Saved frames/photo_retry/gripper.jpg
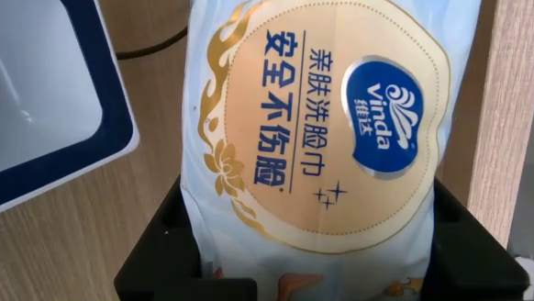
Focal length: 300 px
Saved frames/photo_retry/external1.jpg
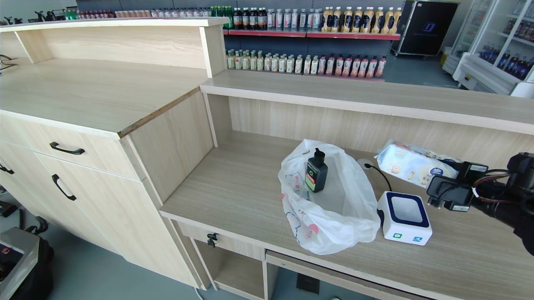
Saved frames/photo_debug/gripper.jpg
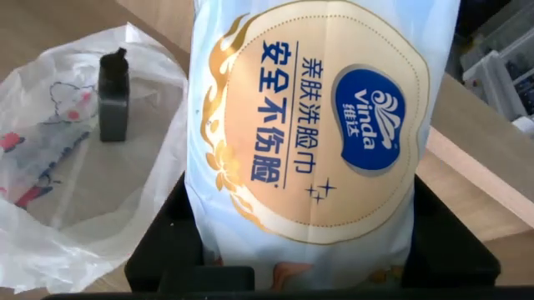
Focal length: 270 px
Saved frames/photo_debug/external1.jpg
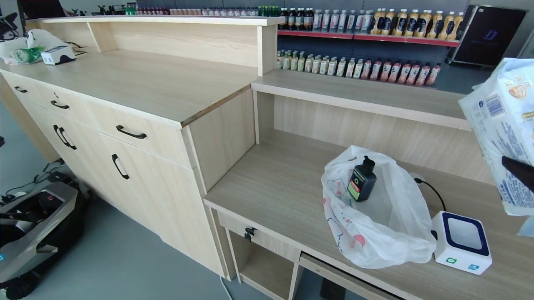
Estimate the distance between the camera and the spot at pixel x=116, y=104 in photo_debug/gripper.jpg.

361 mm

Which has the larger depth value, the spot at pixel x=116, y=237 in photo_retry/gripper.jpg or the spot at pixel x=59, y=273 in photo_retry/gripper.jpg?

the spot at pixel x=116, y=237 in photo_retry/gripper.jpg

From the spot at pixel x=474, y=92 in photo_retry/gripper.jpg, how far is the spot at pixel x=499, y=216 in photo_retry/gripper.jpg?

94 mm

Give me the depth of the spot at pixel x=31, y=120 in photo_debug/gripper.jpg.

361 mm

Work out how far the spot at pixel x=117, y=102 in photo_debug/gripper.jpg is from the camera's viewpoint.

360 mm

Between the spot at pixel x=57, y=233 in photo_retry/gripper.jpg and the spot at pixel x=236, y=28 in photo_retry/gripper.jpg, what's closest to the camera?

the spot at pixel x=236, y=28 in photo_retry/gripper.jpg

